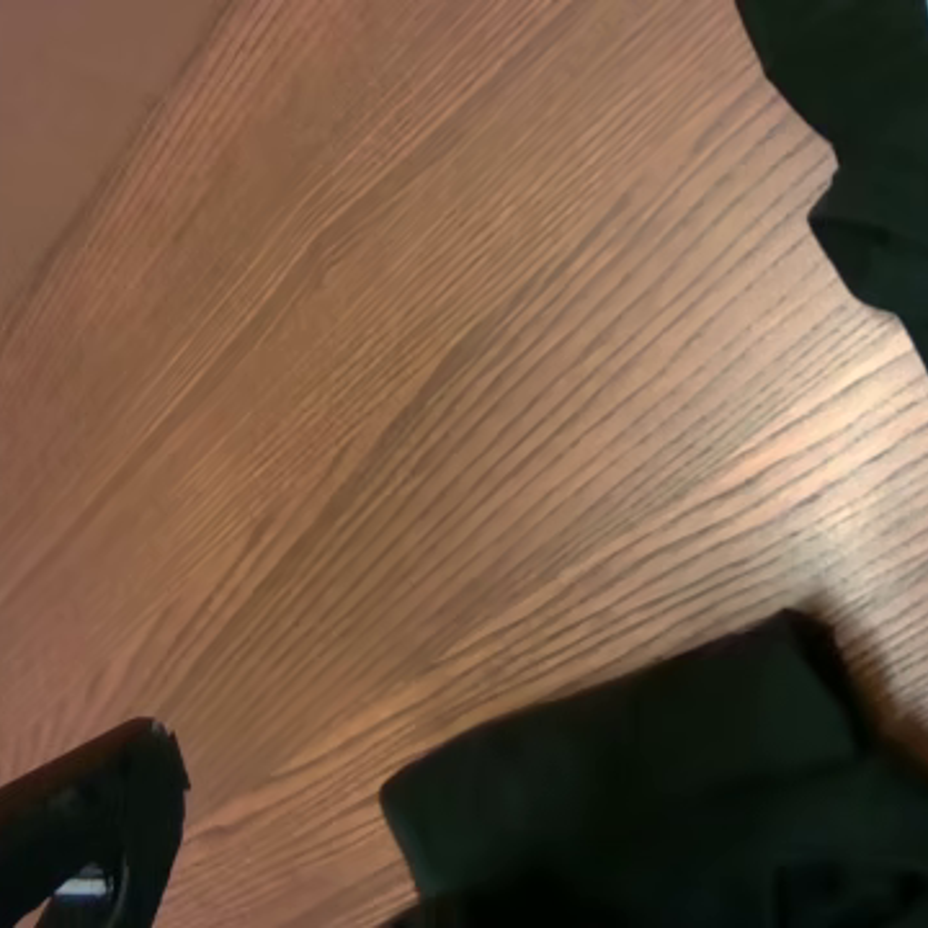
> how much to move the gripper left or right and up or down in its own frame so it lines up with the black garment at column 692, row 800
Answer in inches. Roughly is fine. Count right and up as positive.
(2, -8)
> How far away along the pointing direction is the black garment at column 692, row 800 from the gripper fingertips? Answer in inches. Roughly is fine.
7
